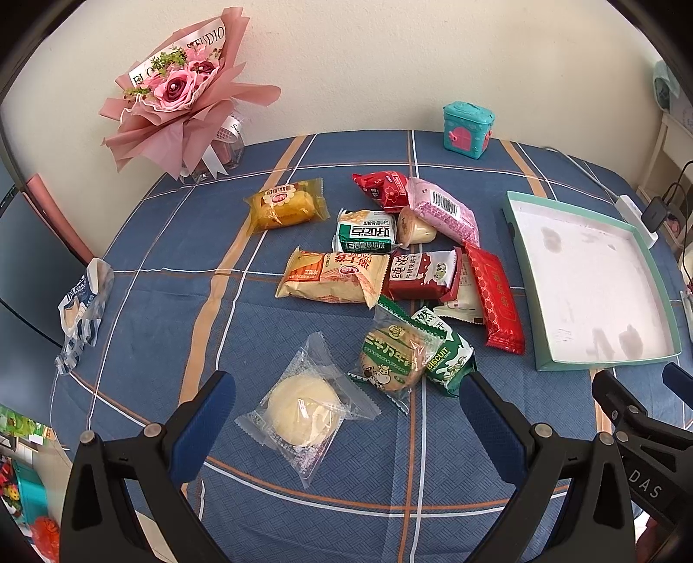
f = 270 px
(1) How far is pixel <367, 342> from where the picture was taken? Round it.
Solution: 0.21 m
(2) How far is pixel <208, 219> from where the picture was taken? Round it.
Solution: 0.38 m
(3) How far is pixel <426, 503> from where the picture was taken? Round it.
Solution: 0.15 m
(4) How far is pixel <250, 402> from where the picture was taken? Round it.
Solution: 0.22 m
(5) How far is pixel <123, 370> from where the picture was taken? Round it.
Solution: 0.25 m
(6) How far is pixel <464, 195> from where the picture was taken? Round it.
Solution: 0.32 m
